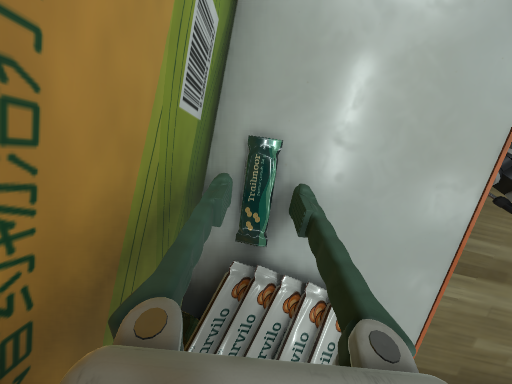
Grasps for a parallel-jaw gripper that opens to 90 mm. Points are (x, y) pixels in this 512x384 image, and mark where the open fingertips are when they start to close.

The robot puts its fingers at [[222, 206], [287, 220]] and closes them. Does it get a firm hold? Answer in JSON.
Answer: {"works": true}

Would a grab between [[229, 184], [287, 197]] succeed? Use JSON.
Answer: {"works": true}

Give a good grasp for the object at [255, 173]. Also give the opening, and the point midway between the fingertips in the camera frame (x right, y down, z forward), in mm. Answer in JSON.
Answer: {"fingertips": [[233, 189], [283, 196]], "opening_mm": 52, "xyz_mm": [2, 1, 195]}

